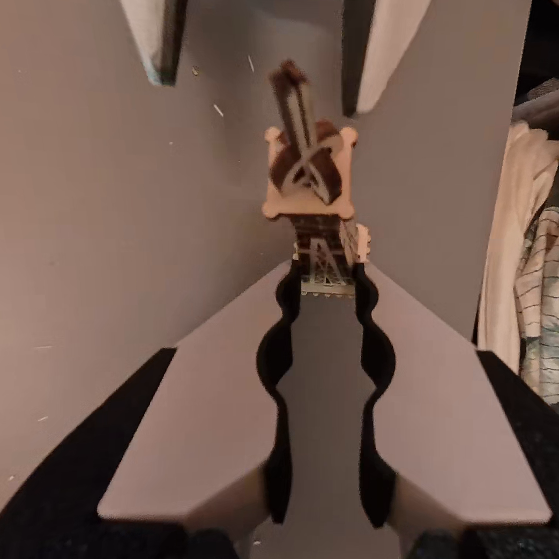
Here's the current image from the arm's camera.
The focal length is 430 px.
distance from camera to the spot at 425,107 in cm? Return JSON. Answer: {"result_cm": 22.9}
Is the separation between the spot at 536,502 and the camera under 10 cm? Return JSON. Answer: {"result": true}
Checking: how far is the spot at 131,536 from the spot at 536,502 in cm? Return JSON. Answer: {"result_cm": 6.0}
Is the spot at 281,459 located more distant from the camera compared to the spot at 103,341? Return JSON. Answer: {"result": false}
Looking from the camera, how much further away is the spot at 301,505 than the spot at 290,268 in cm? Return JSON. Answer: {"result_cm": 6.7}
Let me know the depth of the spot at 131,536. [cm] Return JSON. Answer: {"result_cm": 6.1}
